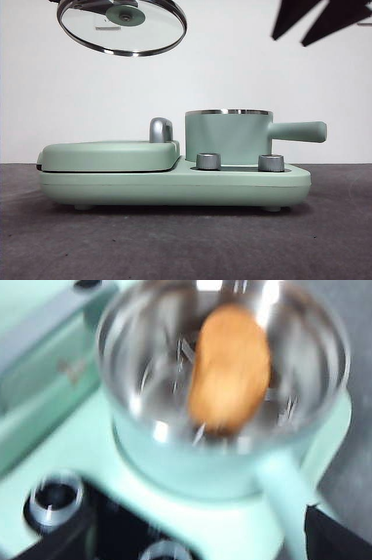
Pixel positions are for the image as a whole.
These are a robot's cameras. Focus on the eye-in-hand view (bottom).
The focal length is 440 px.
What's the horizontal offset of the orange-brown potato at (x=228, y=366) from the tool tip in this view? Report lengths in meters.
right: 0.017
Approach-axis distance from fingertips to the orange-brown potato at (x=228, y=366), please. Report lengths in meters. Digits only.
0.153
